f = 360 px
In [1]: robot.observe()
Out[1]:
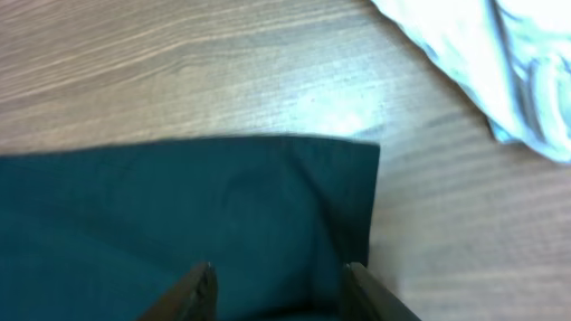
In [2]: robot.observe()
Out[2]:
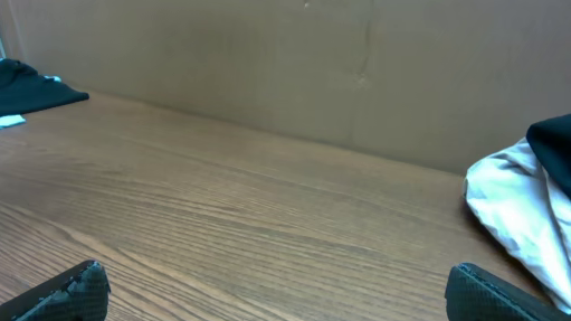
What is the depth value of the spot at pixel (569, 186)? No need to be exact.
37 cm.
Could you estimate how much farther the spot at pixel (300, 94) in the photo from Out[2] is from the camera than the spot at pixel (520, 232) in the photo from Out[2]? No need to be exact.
24 cm.
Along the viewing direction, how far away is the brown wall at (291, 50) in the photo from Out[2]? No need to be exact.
60 cm.
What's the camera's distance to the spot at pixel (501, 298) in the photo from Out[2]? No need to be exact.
7 cm.
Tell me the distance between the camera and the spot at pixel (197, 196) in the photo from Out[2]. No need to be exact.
47 cm.
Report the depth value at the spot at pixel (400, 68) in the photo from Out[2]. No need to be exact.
56 cm.
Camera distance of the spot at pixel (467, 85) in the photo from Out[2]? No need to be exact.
54 cm.
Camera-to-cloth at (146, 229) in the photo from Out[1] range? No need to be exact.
31 cm.
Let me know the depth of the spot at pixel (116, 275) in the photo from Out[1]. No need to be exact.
32 cm.
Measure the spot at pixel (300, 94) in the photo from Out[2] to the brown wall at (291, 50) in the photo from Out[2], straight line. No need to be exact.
8 cm.
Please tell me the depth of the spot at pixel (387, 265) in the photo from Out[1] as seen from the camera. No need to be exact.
28 cm.
